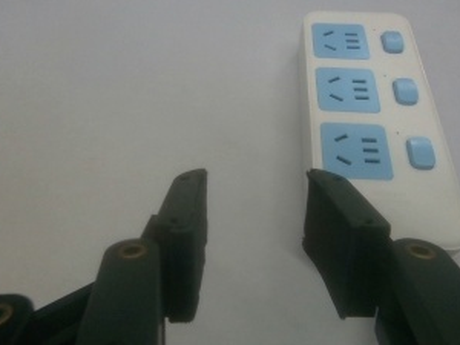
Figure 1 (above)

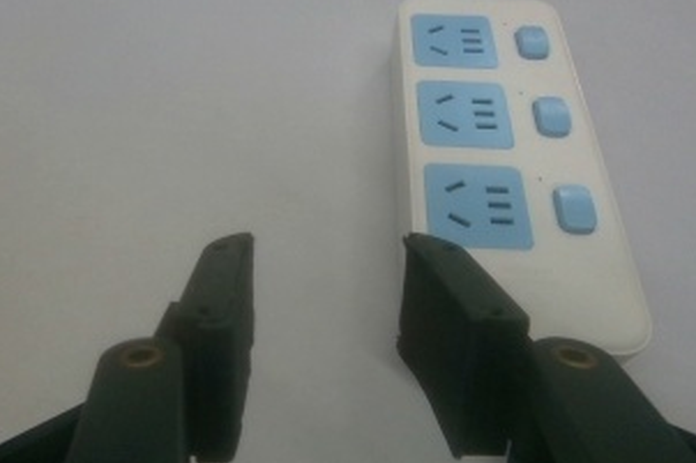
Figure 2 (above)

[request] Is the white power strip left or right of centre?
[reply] right
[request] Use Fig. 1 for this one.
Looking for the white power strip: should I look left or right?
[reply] right
